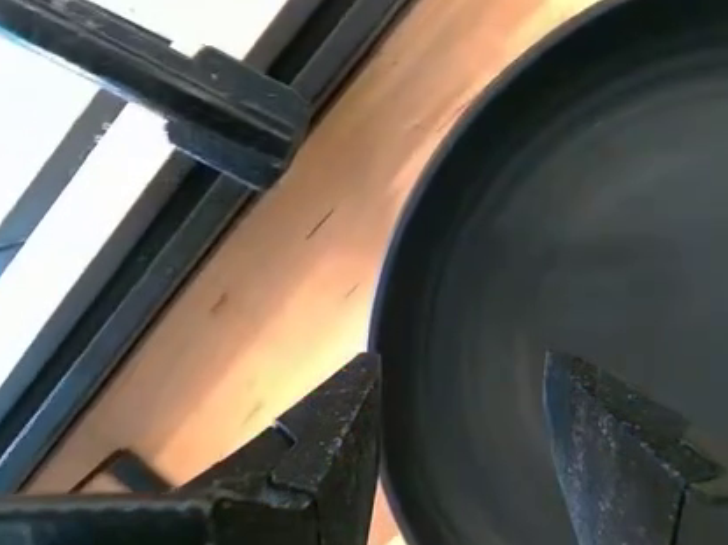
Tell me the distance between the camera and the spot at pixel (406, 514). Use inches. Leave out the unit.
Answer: 5.7
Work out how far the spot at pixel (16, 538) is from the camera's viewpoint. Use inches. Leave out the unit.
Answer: 1.5
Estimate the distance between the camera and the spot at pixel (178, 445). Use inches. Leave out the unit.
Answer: 7.1
